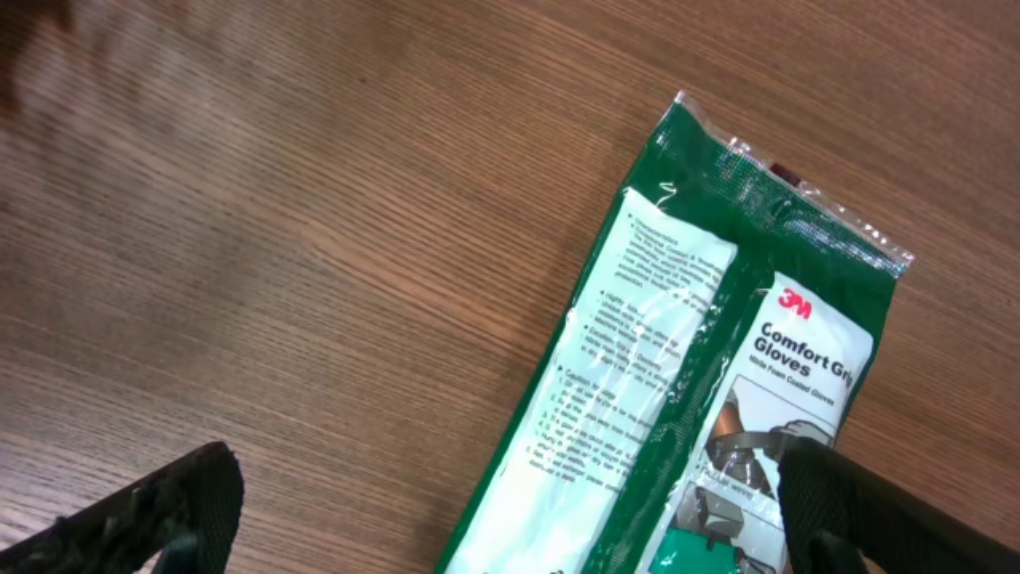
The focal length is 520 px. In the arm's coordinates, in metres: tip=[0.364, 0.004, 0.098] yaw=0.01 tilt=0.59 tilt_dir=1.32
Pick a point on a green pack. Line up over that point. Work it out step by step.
Green pack: at (710, 357)
Where the gripper would land: (457, 404)
Gap right in the image ≈ 0.099 m
Gap up in the image ≈ 0.018 m
Image right, in the arm's axes = (cos(yaw), sin(yaw)) = (cos(0.01), sin(0.01)) = (1.000, 0.010)
Image up, in the arm's axes = (-sin(yaw), cos(yaw)) = (-0.010, 1.000)
Move = gap right * image right + gap up * image up = 0.099 * (1.000, 0.010) + 0.018 * (-0.010, 1.000) = (0.099, 0.019) m
Goal = tip + move = (0.364, 0.004) + (0.099, 0.019) = (0.463, 0.023) m
Distance to move = sqrt(0.099^2 + 0.019^2) = 0.101 m
Lined up to begin with (within 0.02 m)? 0.101 >= 0.02, so no
